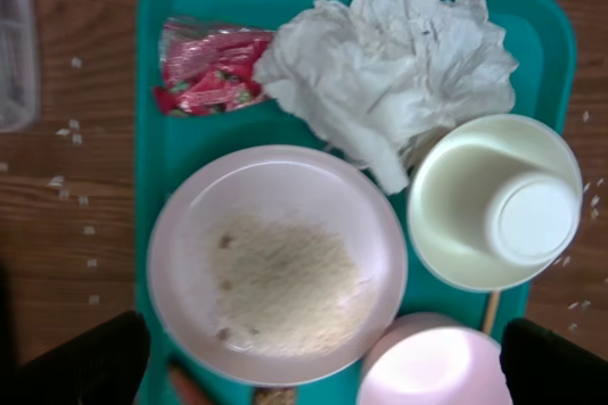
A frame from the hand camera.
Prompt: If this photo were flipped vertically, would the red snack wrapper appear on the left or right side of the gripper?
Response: Left.

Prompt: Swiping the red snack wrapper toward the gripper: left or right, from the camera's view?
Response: Right.

